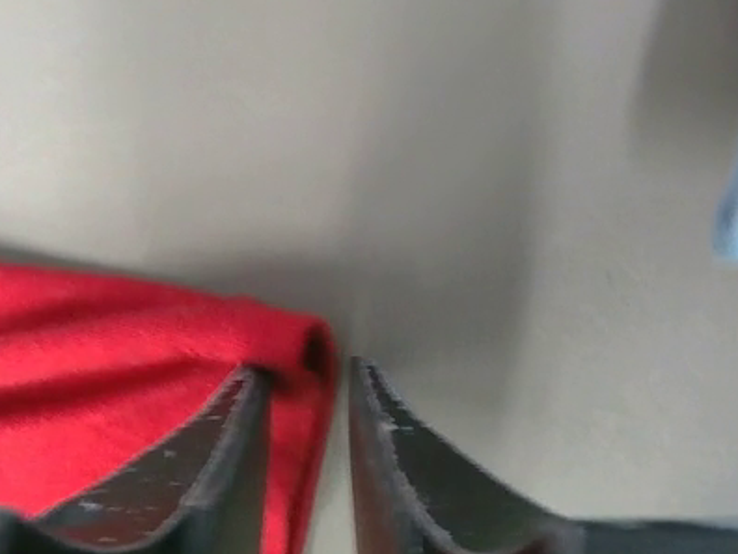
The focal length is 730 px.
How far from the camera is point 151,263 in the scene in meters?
0.154

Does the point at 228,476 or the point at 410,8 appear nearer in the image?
the point at 228,476

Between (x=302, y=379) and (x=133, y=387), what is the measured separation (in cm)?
3.7

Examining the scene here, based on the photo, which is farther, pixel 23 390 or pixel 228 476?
pixel 23 390

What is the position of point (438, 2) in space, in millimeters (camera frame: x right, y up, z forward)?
(12, 48, 129)

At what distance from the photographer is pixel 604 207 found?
134mm

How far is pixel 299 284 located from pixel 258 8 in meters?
0.054

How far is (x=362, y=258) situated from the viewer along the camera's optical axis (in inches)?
5.72

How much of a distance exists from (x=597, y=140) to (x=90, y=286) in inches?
4.20

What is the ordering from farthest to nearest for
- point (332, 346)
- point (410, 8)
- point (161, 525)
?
point (332, 346) > point (410, 8) > point (161, 525)

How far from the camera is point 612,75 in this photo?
127 millimetres

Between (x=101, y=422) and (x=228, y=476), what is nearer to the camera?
(x=228, y=476)

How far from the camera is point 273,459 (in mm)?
153

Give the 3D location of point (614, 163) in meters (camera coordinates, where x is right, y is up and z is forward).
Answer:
(0.043, 0.020, 0.132)

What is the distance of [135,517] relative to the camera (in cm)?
7.2

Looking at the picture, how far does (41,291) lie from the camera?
155 millimetres

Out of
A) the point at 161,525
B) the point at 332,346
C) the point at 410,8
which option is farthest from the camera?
the point at 332,346

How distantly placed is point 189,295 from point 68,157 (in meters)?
0.039

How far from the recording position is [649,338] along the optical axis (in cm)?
14.0

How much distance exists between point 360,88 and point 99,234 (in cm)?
6.5

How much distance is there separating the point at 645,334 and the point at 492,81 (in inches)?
2.17

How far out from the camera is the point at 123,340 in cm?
14.8

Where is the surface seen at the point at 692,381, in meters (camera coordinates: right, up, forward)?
(0.061, -0.020, 0.141)
